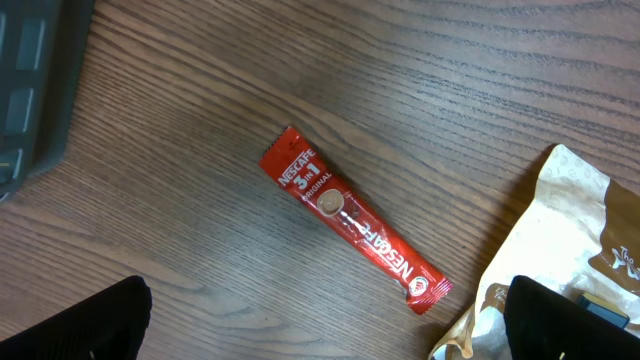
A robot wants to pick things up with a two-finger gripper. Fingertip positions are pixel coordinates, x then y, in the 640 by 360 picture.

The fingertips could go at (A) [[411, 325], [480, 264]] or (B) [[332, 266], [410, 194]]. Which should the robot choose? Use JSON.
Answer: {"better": "B", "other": "slips"}

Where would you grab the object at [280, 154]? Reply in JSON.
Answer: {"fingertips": [[322, 253], [399, 190]]}

